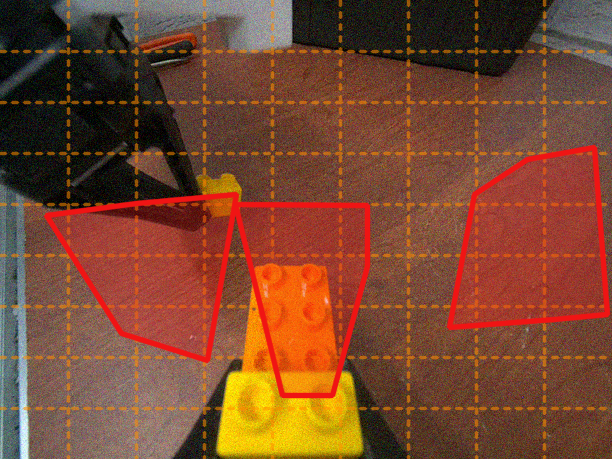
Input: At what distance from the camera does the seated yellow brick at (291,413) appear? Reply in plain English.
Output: Looking through the camera, the seated yellow brick at (291,413) is about 61 mm away.
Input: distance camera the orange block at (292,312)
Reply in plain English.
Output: The orange block at (292,312) is at a depth of 89 mm.
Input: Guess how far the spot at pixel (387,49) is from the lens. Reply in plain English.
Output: The estimated depth of the spot at pixel (387,49) from the camera is 370 mm.
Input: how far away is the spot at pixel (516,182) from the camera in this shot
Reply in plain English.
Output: Relative to the camera, the spot at pixel (516,182) sits at a depth of 231 mm.
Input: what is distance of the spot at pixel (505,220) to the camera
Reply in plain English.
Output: The spot at pixel (505,220) sits 206 mm from the camera.
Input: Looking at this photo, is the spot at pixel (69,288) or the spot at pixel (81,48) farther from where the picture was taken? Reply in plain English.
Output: Comparing how far the spot at pixel (69,288) and the spot at pixel (81,48) are from the camera, the farther is the spot at pixel (69,288).
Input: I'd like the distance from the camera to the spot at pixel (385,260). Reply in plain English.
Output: Relative to the camera, the spot at pixel (385,260) sits at a depth of 182 mm.
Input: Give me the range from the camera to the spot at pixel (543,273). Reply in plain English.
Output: The camera depth at the spot at pixel (543,273) is 182 mm.
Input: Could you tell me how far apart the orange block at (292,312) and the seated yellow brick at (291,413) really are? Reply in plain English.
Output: The orange block at (292,312) and the seated yellow brick at (291,413) sit about 32 mm from each other.
